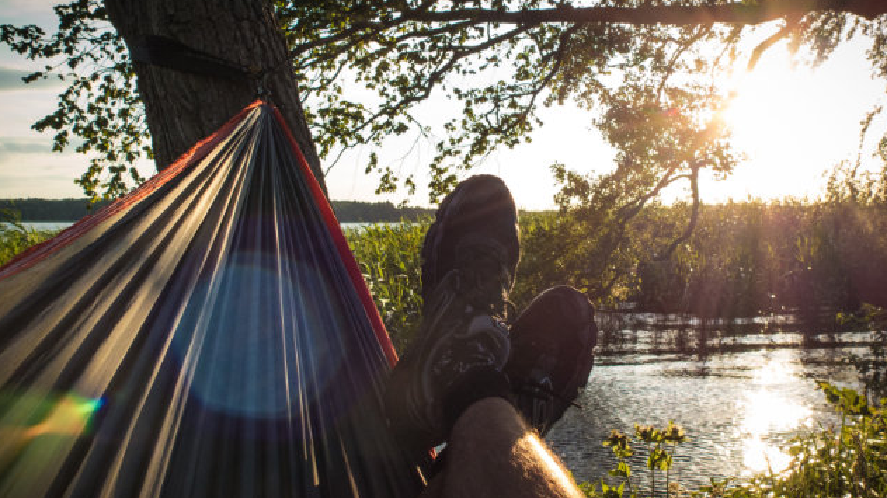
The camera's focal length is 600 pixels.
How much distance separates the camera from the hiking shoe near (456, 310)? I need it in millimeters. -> 549 mm
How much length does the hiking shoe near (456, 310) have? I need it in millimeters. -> 270 mm
